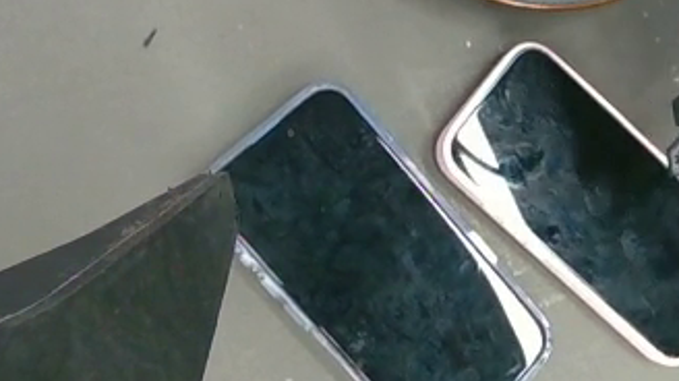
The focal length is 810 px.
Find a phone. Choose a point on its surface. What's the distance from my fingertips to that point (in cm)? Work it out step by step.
Where the fingertips would meet: pixel (465, 192), depth ≈ 14.9 cm
Phone: pixel (346, 232), depth ≈ 31.9 cm
Ahead = object depth − fingertip depth = 31.9 − 14.9 = 17.0 cm
Right of the fingertips ≈ -4.5 cm
Down from the fingertips ≈ 3.8 cm
Straight-line distance = √(ahead² + right² + down²) = √(17.0² + (-4.5)² + 3.8²) = 18.0 cm
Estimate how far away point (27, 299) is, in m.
0.088
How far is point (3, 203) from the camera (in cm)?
28.8
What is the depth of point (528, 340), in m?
0.336
